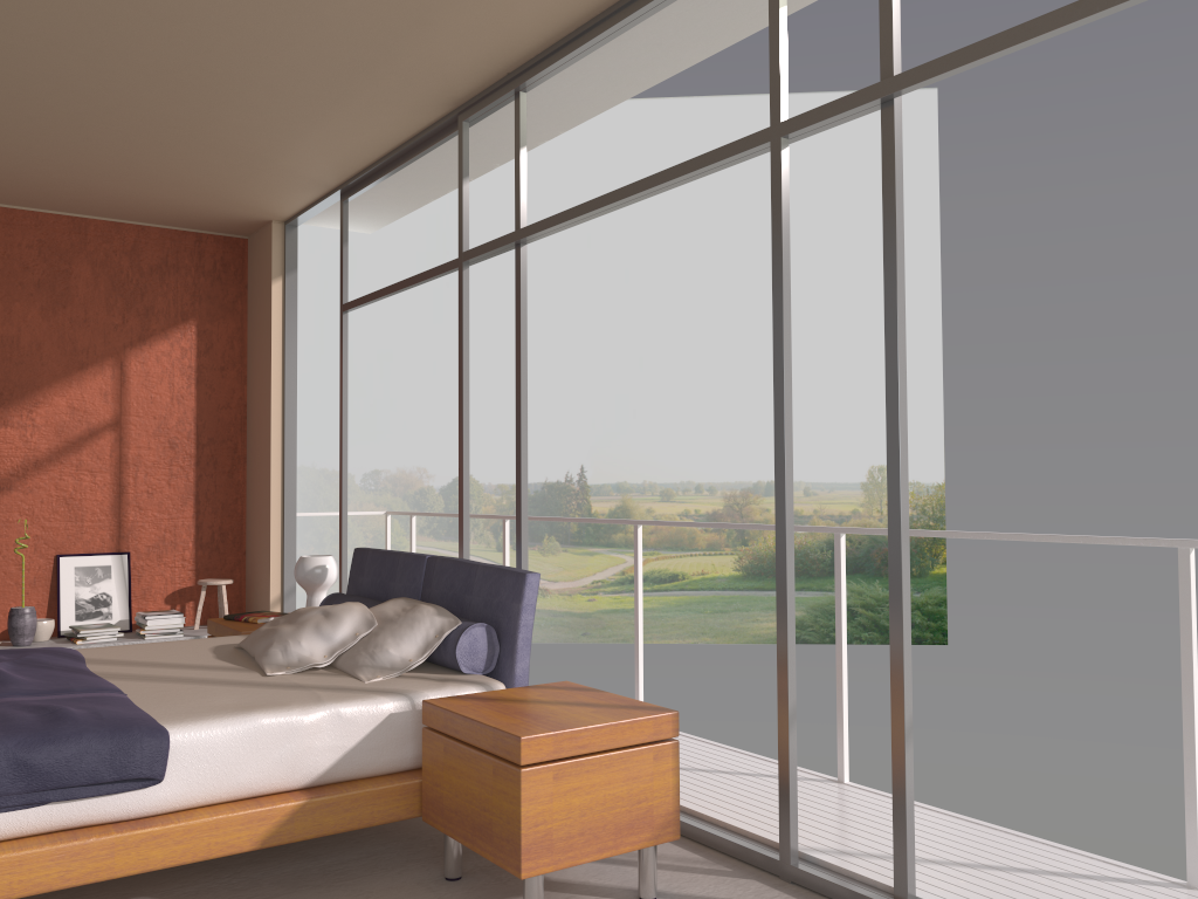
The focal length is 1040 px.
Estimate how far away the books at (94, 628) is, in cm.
681.8
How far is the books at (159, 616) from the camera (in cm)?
703.1
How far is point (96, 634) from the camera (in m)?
6.80
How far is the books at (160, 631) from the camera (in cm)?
700.5
